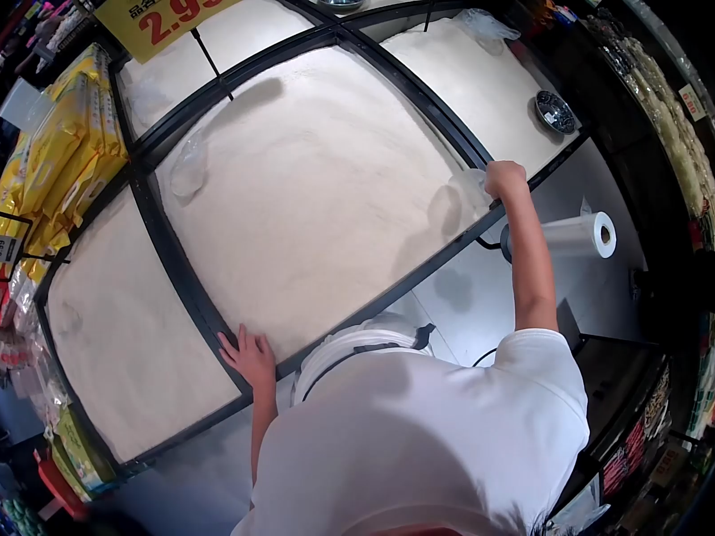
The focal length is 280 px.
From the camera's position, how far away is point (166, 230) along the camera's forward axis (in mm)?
609

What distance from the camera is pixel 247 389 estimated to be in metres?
0.587

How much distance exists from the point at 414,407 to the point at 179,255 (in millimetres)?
662

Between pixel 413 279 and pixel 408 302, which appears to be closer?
pixel 413 279

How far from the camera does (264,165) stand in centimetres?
67.5

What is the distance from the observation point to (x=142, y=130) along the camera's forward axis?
27.07 inches

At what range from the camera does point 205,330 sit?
58.1cm

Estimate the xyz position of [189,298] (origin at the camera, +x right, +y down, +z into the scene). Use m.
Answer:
(-0.414, 0.072, 0.587)

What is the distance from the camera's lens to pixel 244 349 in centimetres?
56.5

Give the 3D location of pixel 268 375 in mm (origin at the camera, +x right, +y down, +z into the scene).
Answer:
(-192, 235, 547)

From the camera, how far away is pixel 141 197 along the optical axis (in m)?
0.600

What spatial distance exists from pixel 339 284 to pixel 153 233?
1.746 ft

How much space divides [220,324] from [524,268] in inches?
25.19

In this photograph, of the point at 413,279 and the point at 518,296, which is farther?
the point at 413,279

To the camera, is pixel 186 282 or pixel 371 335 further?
pixel 186 282

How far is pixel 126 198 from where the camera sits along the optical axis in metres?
0.658

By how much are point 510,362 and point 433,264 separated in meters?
0.418

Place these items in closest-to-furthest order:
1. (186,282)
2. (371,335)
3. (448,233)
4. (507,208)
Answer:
(507,208)
(371,335)
(186,282)
(448,233)

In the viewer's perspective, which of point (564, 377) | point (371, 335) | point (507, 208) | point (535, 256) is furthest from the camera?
point (371, 335)

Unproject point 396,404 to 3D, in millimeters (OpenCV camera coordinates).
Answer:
(35, 117, 215)

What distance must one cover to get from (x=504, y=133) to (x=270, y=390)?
115.5cm

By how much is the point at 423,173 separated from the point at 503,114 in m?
0.570

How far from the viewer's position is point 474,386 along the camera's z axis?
20.9 centimetres
